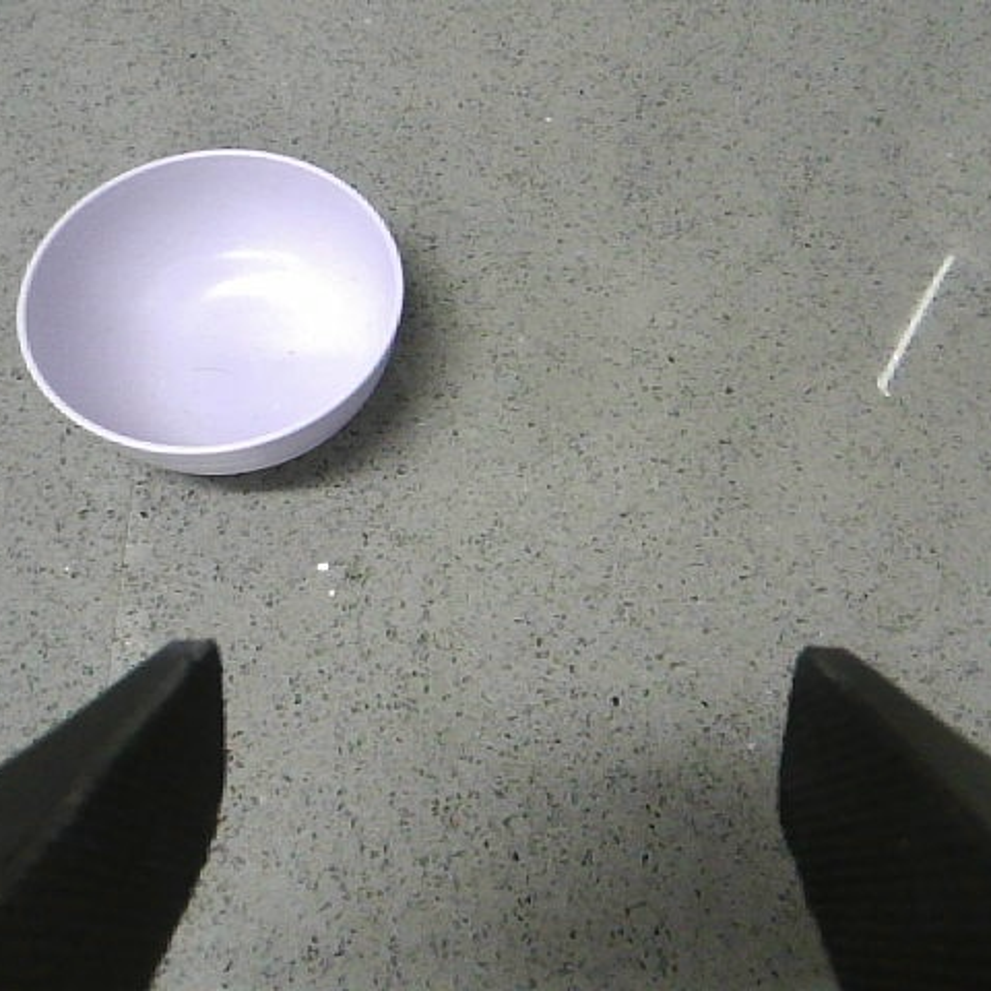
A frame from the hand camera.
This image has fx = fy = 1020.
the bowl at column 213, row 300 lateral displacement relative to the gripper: 12 cm to the left.
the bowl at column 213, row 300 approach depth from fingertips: 31 cm.
